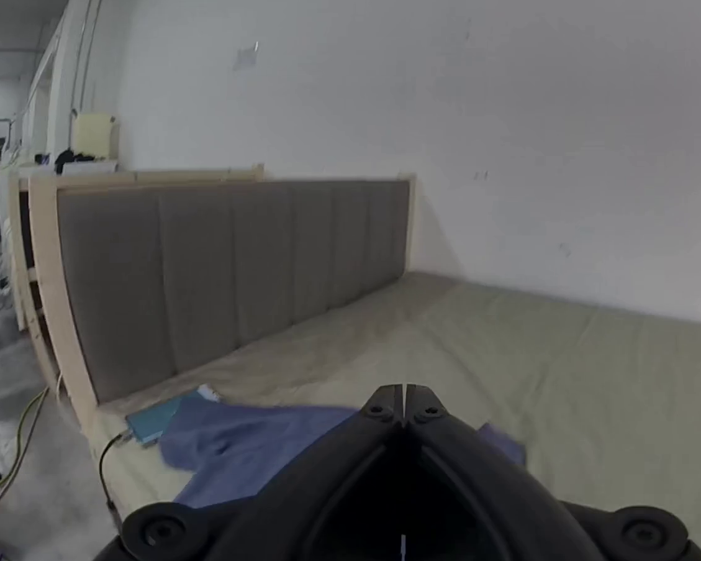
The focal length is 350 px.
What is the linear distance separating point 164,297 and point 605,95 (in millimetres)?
1333

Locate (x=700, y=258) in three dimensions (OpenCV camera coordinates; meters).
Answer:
(1.129, -0.030, 0.760)

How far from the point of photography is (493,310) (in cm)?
97.4

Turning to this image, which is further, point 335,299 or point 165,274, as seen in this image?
point 335,299

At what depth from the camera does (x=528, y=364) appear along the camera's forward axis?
2.230 ft

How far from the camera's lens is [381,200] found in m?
1.103

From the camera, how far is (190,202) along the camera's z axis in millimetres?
577

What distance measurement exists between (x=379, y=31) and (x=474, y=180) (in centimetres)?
75.9

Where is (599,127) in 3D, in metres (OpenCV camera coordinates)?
(0.802, -0.489, 0.872)

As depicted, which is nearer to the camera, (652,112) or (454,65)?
(652,112)

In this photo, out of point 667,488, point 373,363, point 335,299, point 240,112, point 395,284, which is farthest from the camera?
point 240,112

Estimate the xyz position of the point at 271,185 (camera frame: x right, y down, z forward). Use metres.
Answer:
(-0.172, -0.198, 0.727)

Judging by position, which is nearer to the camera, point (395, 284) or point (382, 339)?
point (382, 339)

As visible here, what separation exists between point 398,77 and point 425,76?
120 millimetres

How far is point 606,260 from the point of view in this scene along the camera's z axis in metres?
0.968

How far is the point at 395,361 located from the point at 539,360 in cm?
31.9

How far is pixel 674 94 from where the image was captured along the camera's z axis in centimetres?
68.0

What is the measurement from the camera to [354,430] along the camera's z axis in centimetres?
8.8

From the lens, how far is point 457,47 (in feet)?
3.506

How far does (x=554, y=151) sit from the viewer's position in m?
0.986

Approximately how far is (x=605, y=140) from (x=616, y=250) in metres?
0.374

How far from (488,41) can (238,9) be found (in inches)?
61.88

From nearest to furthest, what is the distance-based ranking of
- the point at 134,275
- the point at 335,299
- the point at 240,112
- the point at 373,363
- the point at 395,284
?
the point at 134,275
the point at 373,363
the point at 335,299
the point at 395,284
the point at 240,112
